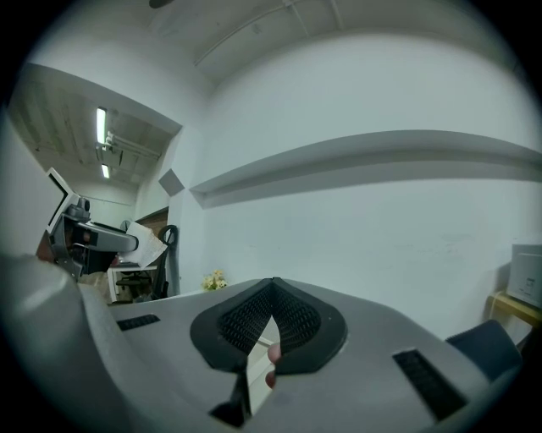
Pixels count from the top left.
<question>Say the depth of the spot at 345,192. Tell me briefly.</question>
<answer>The spot at 345,192 is at a depth of 53.7 cm.</answer>
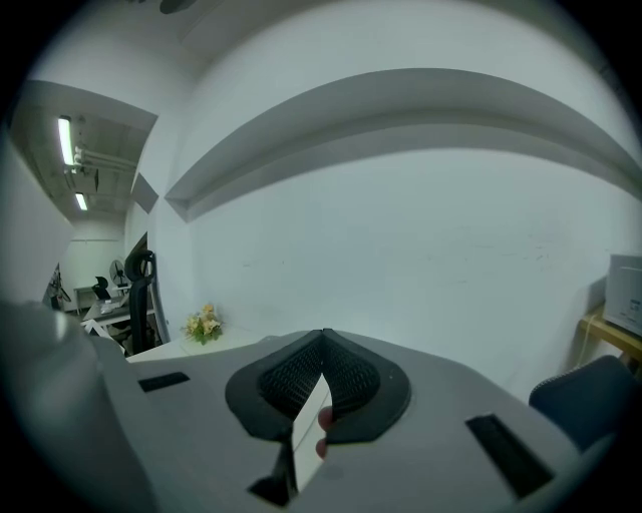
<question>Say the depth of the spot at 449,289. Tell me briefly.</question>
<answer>The spot at 449,289 is at a depth of 31.8 cm.</answer>
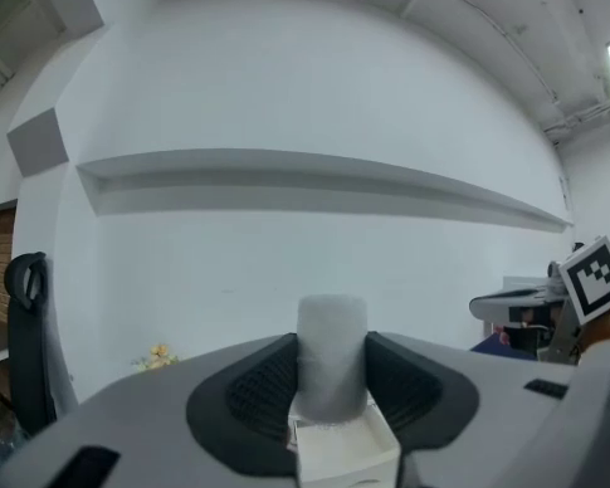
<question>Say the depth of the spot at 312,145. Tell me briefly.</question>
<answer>The spot at 312,145 is at a depth of 56.4 cm.</answer>
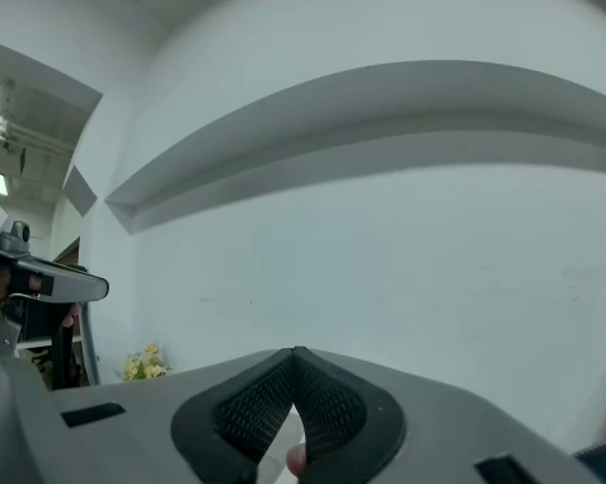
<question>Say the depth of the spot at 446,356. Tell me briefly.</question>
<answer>The spot at 446,356 is at a depth of 30.6 cm.</answer>
